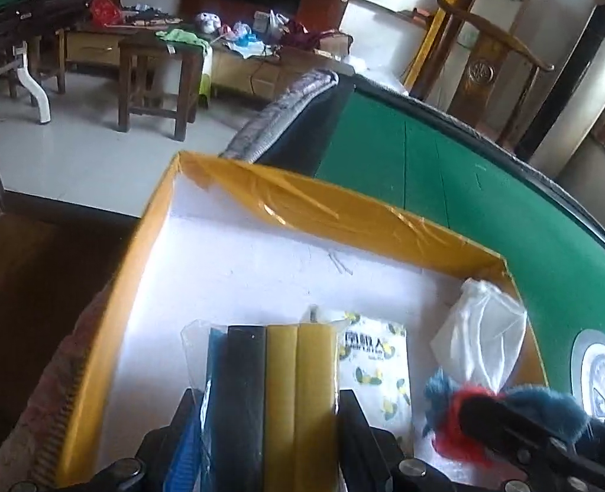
Tell me: the yellow-walled box seen at (333,206) or the blue cloth seen at (540,413), which is nearer the camera?
=> the blue cloth
For this image, determine the depth of the tissue pack seen at (377,372).
=> 6.5 inches
Tell me how far it is between point (148,291) and the blue cloth seen at (540,413).
=> 7.6 inches
Find the depth of point (218,227).
=> 8.6 inches
Does point (140,196) lie beyond 100 inches of the camera? Answer yes or no.
=> no
dist point (218,227) to the tissue pack seen at (377,372)?
=> 4.9 inches
